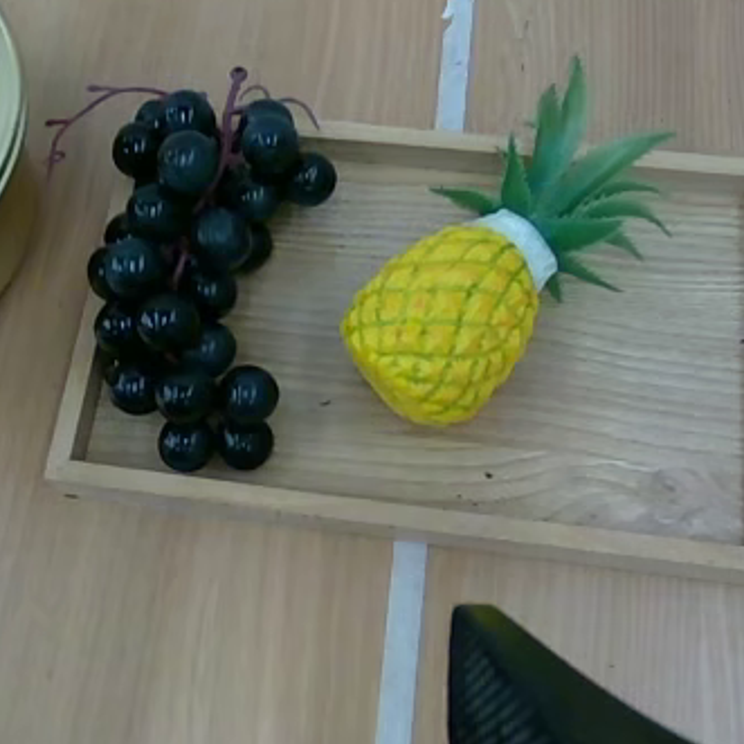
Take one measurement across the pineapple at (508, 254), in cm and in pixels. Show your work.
Real size ~ 12.8 cm
Edge pixels: (368, 384), (638, 135)
Apparent size = sqrt((638 - 368)**2 + (384 - 135)**2) = 367 px
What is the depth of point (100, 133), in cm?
38.6
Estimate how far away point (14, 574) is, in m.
0.326
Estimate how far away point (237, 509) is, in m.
0.312
